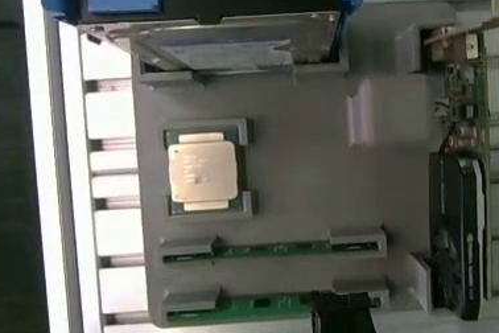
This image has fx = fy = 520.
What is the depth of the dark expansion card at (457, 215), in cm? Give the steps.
Physical size ≈ 9.2 cm
Endpoints: (455, 152), (462, 318)
Size in pixels = √((462 - 455)² + (318 - 152)²) = 166 px
Distance from the camera = focal length · physical size / size in pixels = 520 · 9.2 / 166 = 28.8 cm
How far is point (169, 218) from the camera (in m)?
0.336
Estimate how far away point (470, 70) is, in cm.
28.6
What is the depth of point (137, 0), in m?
0.191
